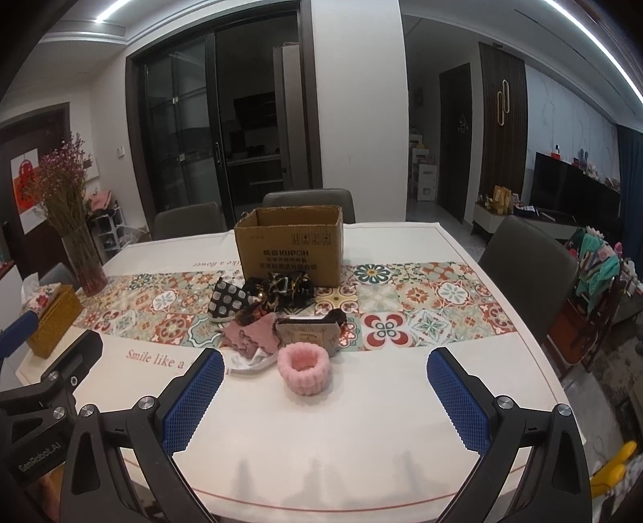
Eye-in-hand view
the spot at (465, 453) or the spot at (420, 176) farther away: the spot at (420, 176)
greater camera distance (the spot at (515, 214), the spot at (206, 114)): the spot at (515, 214)
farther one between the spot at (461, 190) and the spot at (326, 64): the spot at (461, 190)
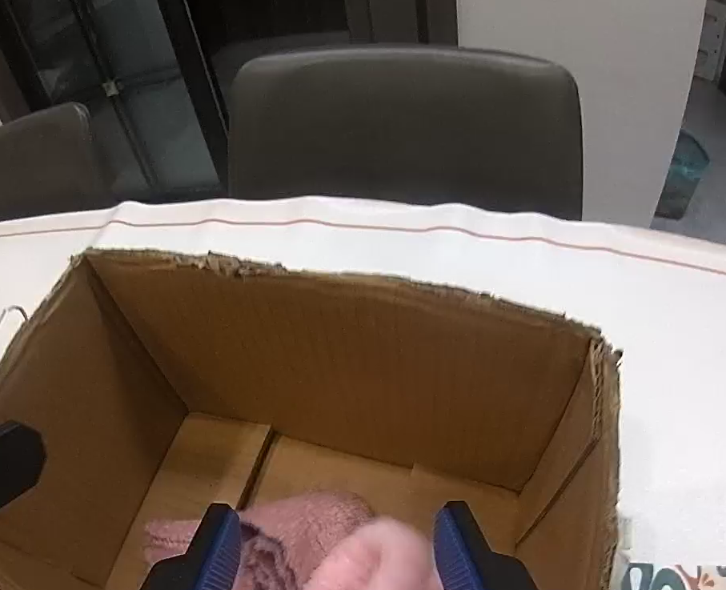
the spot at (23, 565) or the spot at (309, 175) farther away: the spot at (309, 175)
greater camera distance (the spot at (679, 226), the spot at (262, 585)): the spot at (679, 226)
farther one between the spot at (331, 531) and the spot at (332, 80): the spot at (332, 80)
